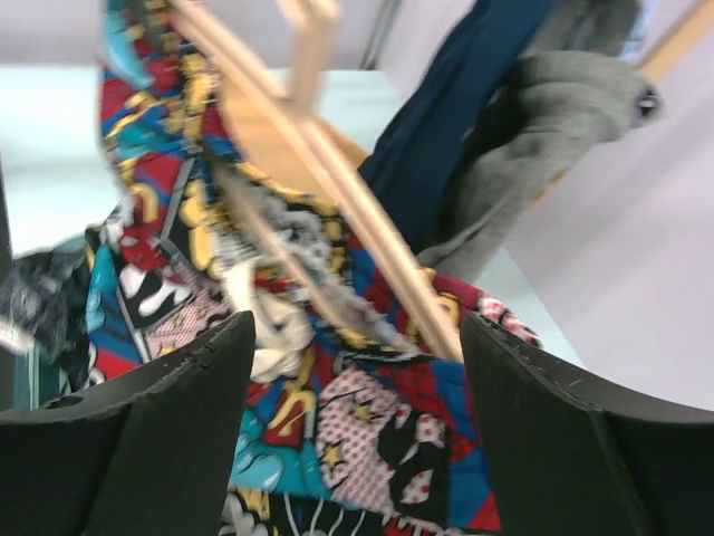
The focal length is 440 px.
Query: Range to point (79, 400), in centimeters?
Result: 7.5 cm.
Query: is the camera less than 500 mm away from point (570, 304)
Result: No.
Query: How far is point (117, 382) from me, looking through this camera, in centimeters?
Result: 8.7 cm.
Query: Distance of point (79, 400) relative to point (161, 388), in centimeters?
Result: 1.3 cm.
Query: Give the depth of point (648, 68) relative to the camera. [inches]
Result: 12.9 in.
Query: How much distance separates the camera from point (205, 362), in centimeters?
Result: 10.2 cm.
